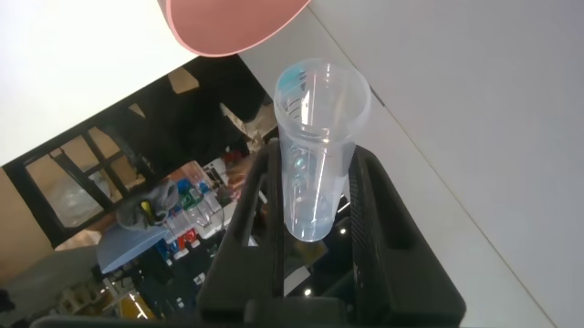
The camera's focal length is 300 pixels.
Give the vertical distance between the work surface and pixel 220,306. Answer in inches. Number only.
8.2
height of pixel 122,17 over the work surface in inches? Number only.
0.0
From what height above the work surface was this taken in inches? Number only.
7.7
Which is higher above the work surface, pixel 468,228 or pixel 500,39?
pixel 468,228
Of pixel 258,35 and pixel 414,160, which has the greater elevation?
pixel 414,160
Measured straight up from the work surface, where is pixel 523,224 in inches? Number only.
15.2
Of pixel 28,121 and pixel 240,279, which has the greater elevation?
pixel 240,279
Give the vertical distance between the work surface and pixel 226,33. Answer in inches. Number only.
2.3
